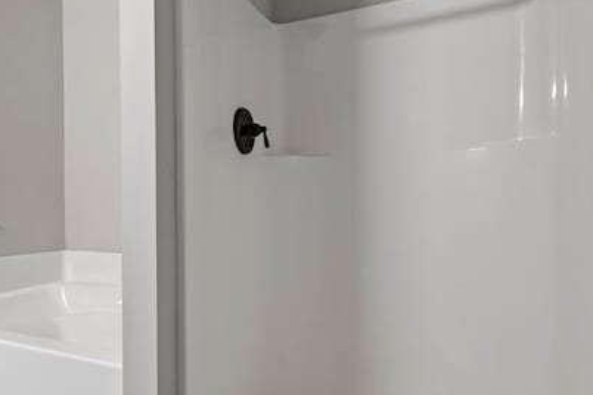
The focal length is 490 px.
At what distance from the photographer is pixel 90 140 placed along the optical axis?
2.96 metres

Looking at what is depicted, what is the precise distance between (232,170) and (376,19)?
2.66 feet

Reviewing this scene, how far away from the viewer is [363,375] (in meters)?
1.84

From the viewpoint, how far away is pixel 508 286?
5.45ft

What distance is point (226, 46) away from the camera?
154 cm

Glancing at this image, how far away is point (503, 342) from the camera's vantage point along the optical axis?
5.44 feet

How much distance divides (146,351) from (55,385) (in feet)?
1.60

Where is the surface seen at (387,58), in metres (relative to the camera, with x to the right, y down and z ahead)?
(0.32, -0.51, 1.87)

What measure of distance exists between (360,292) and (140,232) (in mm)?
954

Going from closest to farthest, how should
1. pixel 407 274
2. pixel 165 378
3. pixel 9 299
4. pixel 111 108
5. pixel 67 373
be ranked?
1. pixel 165 378
2. pixel 67 373
3. pixel 407 274
4. pixel 9 299
5. pixel 111 108

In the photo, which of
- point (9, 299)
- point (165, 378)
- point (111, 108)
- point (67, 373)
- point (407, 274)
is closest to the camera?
point (165, 378)

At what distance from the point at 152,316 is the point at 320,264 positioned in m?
0.85

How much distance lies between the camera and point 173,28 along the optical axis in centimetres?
124

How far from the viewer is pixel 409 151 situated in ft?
5.99

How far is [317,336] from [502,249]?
0.71 metres

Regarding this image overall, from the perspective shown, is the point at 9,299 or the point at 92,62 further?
the point at 92,62

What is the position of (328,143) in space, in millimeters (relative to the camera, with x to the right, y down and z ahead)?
(115, -208, 1949)

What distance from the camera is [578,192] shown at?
1.33 meters

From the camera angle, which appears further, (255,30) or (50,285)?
(50,285)

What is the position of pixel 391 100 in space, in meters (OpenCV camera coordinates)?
(0.34, -0.35, 1.86)

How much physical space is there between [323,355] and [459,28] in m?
1.25

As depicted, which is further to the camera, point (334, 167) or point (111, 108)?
point (111, 108)

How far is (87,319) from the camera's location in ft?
8.11
